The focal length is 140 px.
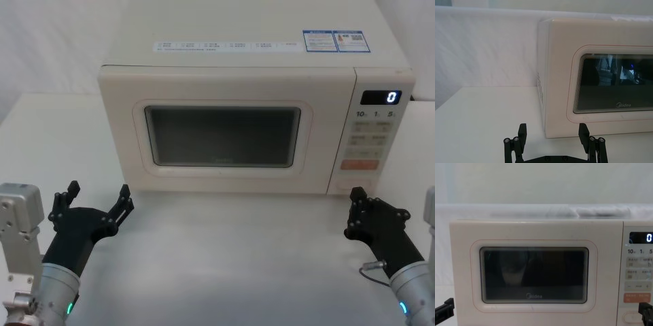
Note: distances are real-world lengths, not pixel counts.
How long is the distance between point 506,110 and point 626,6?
684 mm

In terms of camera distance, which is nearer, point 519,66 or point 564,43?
point 564,43

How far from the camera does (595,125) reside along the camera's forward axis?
0.295 m

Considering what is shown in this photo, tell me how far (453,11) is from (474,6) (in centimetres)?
13.3

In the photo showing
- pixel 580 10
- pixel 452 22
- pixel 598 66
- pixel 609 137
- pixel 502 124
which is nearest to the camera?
pixel 598 66

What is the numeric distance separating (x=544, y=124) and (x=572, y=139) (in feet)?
0.255

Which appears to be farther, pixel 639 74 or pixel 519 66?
pixel 519 66

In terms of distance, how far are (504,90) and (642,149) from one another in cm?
45.6

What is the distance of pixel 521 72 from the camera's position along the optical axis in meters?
0.553

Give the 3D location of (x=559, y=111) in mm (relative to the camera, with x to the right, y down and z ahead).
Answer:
(28, 59, 269)

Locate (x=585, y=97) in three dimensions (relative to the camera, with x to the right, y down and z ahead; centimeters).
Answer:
(8.0, 3.2, 26.6)

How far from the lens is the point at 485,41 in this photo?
19.19 inches

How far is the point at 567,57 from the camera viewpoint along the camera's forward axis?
224 mm

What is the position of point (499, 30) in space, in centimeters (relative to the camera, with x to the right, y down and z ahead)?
(-16.4, -18.2, 47.8)

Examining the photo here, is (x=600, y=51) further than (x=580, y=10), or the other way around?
(x=580, y=10)

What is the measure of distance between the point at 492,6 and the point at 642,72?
1.888ft

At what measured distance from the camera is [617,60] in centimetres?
24.3

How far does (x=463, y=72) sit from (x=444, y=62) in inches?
2.80

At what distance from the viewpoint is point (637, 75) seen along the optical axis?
0.263 metres

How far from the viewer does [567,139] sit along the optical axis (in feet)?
1.048

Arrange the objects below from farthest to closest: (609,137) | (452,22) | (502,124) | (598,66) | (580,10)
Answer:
1. (580,10)
2. (452,22)
3. (502,124)
4. (609,137)
5. (598,66)

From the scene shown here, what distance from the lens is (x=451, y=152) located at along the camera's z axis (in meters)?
0.277

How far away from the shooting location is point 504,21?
0.467m
